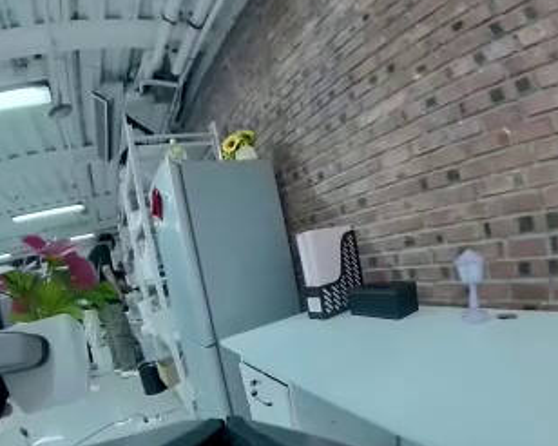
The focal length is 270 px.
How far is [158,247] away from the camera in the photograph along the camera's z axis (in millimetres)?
1469

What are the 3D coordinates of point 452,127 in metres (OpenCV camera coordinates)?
(0.527, -0.303, 0.796)

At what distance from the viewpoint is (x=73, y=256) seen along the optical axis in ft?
0.69

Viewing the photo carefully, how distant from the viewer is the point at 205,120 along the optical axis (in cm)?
223.0

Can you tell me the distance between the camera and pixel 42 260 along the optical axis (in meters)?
0.19

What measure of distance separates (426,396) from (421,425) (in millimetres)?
79

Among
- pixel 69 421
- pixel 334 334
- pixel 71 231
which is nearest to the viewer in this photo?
pixel 334 334

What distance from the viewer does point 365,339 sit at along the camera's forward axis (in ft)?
2.30

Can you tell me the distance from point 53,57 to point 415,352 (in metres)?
2.67

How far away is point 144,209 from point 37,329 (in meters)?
1.51

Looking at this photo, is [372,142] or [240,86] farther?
[240,86]

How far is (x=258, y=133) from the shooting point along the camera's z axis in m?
1.64

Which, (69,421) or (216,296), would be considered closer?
(216,296)

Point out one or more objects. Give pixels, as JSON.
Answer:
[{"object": "table", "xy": [538, 399]}, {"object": "flower pot", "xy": [49, 316]}]

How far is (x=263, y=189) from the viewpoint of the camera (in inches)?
54.75

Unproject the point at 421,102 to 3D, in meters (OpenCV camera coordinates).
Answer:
(0.465, -0.402, 0.865)

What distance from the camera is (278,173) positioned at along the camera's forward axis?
1.54 m

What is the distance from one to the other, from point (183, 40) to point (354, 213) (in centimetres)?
158.8
